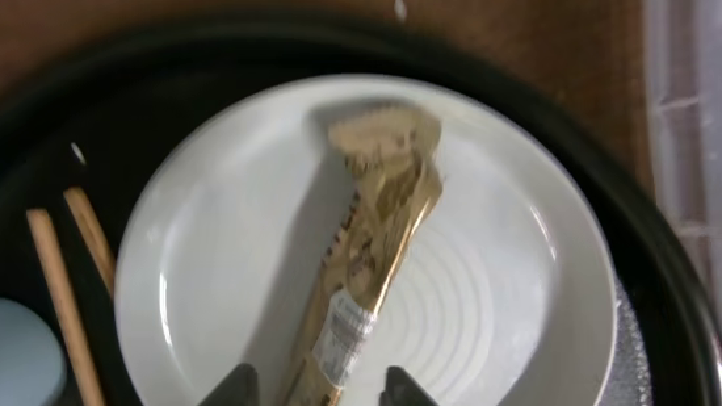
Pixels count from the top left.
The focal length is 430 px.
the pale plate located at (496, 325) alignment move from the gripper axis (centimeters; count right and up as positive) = 7, -4
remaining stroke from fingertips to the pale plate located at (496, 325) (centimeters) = 7
